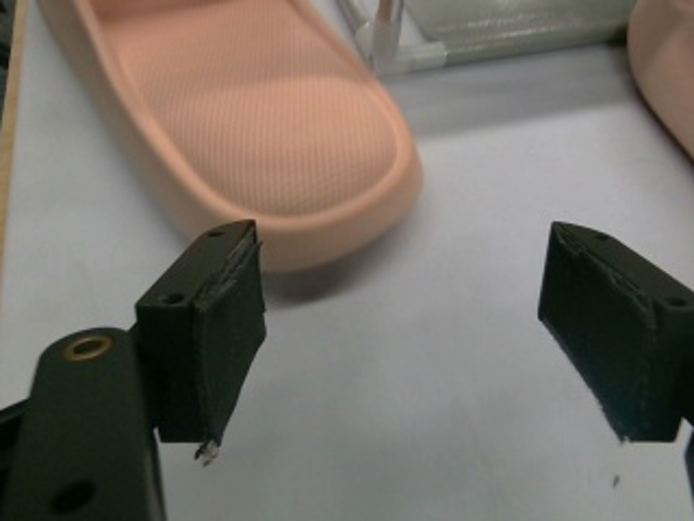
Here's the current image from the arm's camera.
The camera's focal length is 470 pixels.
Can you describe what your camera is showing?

My open black gripper jaws are over a white surface, with a peach-pink slipper with a textured footbed ahead, part of another similarly coloured object at the right edge, and a greenish item with a pale frame at the top.

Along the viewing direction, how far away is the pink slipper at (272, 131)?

Roughly 15.5cm from the viewpoint.

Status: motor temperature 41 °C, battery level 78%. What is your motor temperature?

My motor temperature is 41 °C.

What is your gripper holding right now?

Nothing, it's empty.

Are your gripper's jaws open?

Yes, the jaws are open with a wide gap between them.

